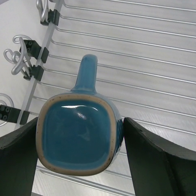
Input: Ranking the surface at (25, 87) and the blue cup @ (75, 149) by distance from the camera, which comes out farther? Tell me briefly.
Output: Looks like the surface at (25, 87).
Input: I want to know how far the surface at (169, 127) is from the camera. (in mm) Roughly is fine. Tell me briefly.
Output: It's about 258 millimeters away.
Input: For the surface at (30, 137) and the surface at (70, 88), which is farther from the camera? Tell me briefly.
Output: The surface at (70, 88) is the farther one.
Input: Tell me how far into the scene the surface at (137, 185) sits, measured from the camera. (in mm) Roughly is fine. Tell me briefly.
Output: The depth is 110 millimeters.
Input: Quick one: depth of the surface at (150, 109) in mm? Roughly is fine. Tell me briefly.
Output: 265 millimeters.
